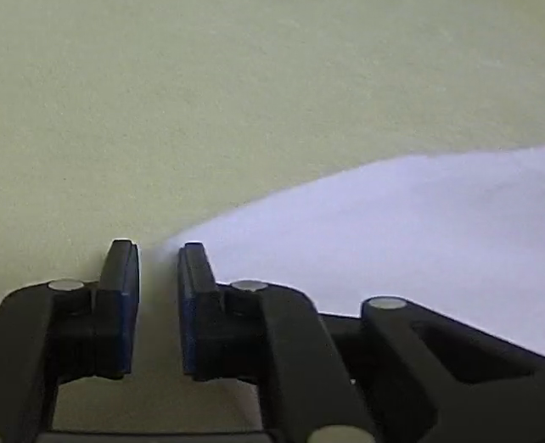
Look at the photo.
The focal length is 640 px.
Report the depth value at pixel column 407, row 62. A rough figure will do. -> roughly 32cm
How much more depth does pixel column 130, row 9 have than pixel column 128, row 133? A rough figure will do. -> roughly 5cm
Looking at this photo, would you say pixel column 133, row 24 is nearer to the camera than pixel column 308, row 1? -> yep
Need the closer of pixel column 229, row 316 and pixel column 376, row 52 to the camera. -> pixel column 229, row 316
